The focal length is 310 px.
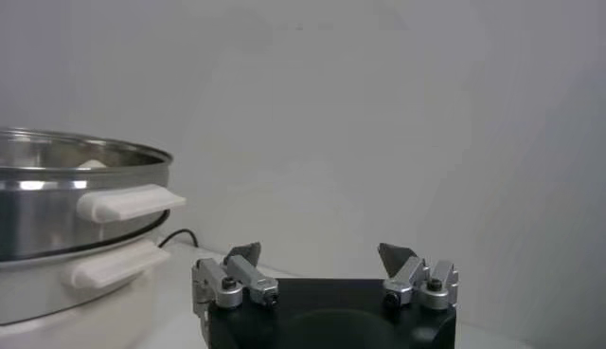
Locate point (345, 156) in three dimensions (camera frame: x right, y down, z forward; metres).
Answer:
(0.069, -0.038, 0.559)

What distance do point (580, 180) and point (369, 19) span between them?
406 mm

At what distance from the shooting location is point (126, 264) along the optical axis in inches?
11.20

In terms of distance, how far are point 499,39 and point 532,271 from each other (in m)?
0.361

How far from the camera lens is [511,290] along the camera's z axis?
1.635 feet

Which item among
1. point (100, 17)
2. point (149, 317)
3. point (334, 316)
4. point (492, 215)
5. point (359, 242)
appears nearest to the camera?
point (334, 316)

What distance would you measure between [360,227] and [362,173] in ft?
0.319

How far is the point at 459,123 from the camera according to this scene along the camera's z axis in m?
0.498

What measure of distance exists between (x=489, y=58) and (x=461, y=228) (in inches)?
10.55

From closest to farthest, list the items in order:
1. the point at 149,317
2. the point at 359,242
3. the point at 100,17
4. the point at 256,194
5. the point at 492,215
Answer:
the point at 149,317, the point at 492,215, the point at 359,242, the point at 256,194, the point at 100,17

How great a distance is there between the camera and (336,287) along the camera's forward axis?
0.163 m

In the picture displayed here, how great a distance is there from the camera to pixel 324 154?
0.571 meters

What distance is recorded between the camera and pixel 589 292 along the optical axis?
1.532 feet

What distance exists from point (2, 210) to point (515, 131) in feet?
1.971

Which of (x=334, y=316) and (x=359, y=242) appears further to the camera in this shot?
(x=359, y=242)

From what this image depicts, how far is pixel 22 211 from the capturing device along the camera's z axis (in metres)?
0.232

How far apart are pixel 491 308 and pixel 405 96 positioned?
0.376 m

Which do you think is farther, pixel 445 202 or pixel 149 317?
pixel 445 202

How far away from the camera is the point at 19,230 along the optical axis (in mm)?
233

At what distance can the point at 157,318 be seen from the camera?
423 millimetres

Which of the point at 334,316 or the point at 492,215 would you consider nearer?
the point at 334,316

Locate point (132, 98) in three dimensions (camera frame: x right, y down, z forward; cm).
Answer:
(-38.8, -17.8, 69.4)

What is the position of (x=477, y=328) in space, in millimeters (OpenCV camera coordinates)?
(280, 245, 509)
